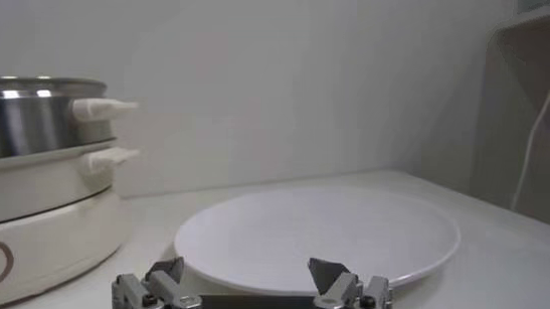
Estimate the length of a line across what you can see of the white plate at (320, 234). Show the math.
Real size ~ 28.9 cm
Edge pixels: (175, 249), (458, 230)
Size in pixels = sqrt((458 - 175)**2 + (249 - 230)**2) = 284 px
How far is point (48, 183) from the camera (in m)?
0.33
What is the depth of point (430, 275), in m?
0.31
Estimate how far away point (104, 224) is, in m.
0.40
